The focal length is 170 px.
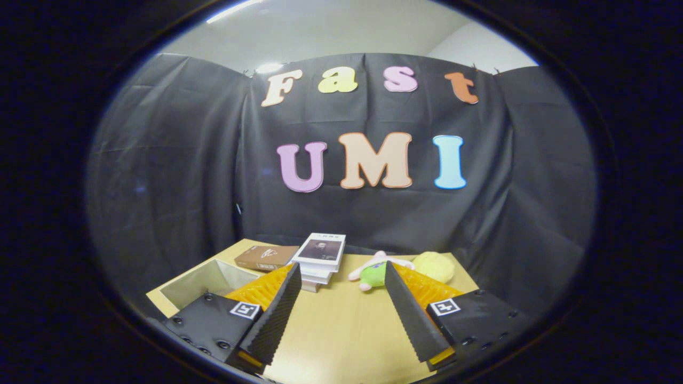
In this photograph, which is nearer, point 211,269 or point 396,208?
point 211,269

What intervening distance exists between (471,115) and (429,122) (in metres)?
0.295

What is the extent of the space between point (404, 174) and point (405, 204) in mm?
174

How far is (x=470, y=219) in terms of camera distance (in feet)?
2.487

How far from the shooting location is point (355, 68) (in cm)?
79.8

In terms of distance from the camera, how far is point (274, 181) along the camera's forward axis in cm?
102.8

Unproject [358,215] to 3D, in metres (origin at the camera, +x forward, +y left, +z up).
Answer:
(0.935, -0.068, -0.104)

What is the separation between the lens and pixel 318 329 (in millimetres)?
337

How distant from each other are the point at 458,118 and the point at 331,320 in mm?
1157

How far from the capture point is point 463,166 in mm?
741

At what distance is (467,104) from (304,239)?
4.470ft

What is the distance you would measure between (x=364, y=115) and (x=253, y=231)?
1095 mm

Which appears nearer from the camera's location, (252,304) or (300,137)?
(252,304)

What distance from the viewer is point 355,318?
1.269 feet

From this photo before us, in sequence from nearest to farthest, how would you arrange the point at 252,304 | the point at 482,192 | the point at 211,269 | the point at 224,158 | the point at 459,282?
the point at 252,304, the point at 211,269, the point at 459,282, the point at 482,192, the point at 224,158

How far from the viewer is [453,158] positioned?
75.1cm

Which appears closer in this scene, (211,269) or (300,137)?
(211,269)

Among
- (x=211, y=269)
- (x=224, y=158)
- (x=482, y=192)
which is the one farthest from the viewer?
(x=224, y=158)

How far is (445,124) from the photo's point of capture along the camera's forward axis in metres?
0.739

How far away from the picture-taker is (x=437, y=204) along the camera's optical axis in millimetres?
805

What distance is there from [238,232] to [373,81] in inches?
55.76

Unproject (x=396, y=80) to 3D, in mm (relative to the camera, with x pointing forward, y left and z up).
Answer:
(764, -295, 790)

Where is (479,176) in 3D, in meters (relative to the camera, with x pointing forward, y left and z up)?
(0.707, -0.693, 0.131)
